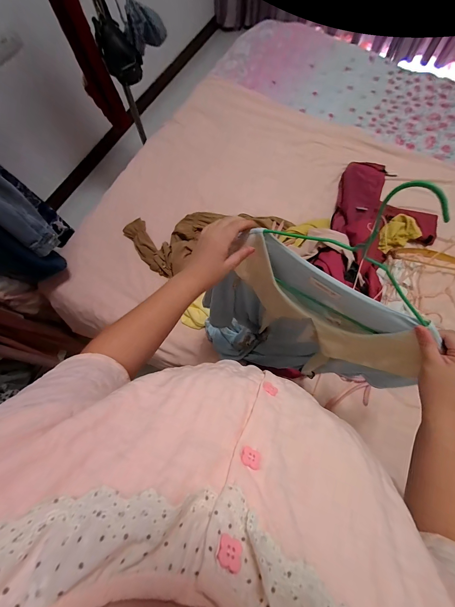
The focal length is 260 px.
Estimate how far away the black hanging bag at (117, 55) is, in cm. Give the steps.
Endpoints: (101, 15), (131, 85)
Real size ≈ 28.3 cm
Size in pixels = √((131 - 101)² + (85 - 15)²) = 76 px
Depth = focal length · real size / size in pixels = 260 · 28.3 / 76 = 96.8 cm
